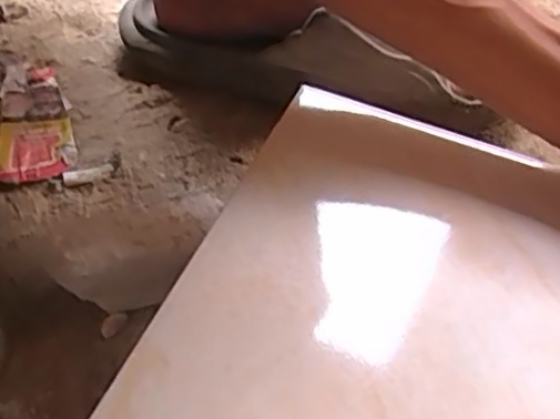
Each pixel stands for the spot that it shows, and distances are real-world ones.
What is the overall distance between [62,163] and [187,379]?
0.784 feet

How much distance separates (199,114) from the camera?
52.0 cm

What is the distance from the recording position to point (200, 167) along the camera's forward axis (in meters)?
0.483

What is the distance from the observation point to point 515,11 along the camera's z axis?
0.340 meters

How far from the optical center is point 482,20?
13.39 inches

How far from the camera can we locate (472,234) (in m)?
0.355

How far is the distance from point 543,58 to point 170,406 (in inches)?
9.44

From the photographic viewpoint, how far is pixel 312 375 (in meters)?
0.301

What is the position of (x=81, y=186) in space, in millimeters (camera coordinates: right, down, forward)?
(-135, -15, 469)

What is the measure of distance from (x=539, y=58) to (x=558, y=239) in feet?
0.310

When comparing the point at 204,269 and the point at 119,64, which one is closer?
the point at 204,269

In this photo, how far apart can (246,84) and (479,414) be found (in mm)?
298

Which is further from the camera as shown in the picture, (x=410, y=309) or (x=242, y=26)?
(x=242, y=26)

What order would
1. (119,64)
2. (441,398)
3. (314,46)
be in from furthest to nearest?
(119,64)
(314,46)
(441,398)

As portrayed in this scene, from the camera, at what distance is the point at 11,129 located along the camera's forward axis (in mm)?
497

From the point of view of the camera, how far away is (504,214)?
1.195ft

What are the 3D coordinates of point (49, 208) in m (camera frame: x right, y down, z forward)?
(-0.153, 0.000, 0.459)

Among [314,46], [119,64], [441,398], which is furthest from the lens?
[119,64]

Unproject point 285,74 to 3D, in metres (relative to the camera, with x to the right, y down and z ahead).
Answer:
(0.004, -0.096, 0.489)

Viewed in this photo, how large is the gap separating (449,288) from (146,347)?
0.145 meters

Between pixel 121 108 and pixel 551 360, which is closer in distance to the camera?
pixel 551 360

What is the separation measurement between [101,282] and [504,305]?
0.213m

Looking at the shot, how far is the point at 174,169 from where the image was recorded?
481 millimetres
